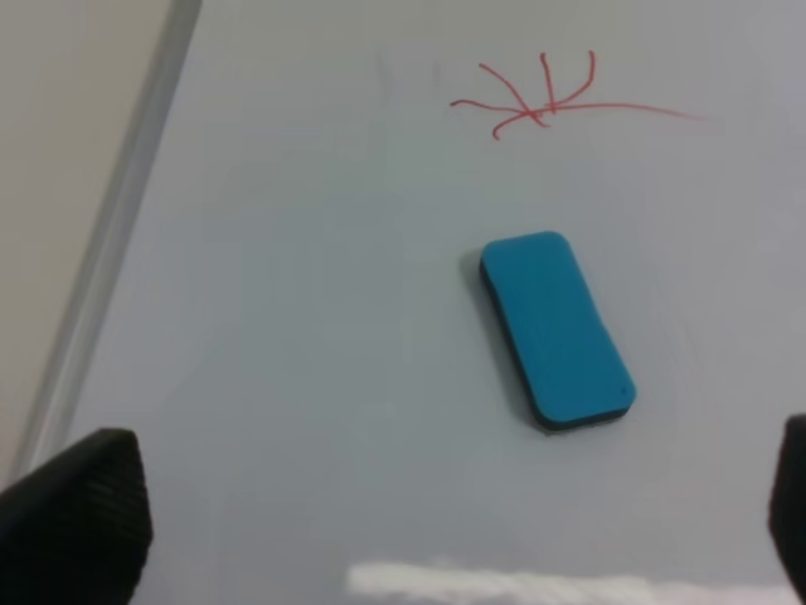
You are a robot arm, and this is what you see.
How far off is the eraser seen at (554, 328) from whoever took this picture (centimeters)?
37.8 cm
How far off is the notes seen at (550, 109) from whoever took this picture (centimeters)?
46.3 cm
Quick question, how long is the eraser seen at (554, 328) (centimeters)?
10.4 cm
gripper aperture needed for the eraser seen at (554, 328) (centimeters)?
4.7 cm
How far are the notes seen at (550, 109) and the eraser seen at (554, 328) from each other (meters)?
0.155 m
